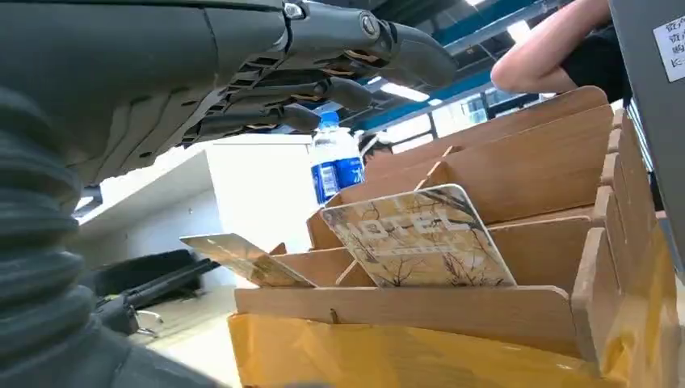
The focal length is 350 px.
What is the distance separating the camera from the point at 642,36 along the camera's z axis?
0.609 ft

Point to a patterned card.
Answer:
(415, 238)

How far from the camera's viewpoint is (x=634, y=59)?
7.46 inches

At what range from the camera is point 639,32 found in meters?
0.19

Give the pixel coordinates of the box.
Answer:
(501, 316)
